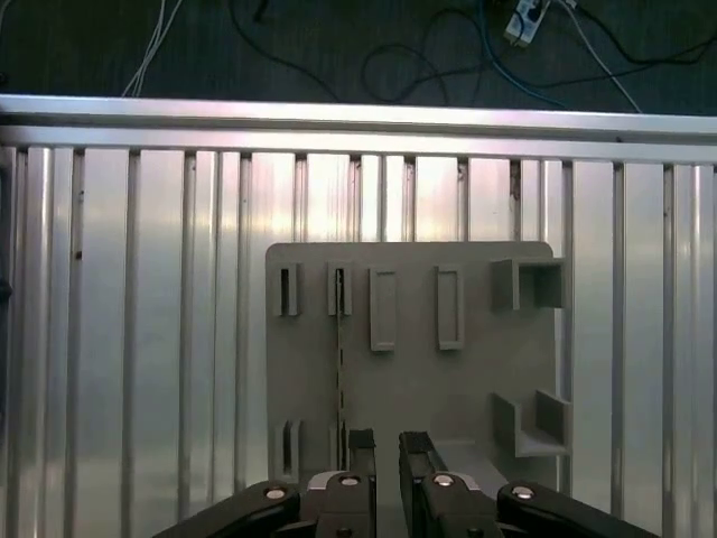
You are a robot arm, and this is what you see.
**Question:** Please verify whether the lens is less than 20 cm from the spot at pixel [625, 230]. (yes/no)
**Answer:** no

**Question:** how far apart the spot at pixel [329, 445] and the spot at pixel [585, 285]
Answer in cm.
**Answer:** approx. 22.0 cm

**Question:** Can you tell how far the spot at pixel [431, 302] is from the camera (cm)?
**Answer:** approx. 31.5 cm

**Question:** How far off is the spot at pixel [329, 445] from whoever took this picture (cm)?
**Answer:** approx. 30.7 cm

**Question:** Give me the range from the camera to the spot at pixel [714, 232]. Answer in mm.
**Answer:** approx. 336 mm

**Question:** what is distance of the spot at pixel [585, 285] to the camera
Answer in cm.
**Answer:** approx. 32.8 cm

